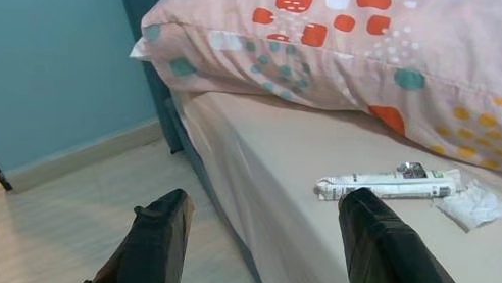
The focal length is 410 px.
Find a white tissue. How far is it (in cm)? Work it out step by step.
Pixel: (473, 206)
Opposite edges: (464, 190), (481, 223)
Apparent size = sqrt((481 - 464)^2 + (223 - 190)^2) = 37 px
Real size ≈ 3.6 cm
Depth = focal length * real size / apparent size = 410 * 3.6 / 37 = 39.9 cm
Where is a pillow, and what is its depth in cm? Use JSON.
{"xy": [410, 22], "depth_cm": 40.3}
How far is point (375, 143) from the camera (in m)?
0.470
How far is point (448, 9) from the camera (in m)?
0.396
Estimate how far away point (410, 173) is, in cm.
42.4
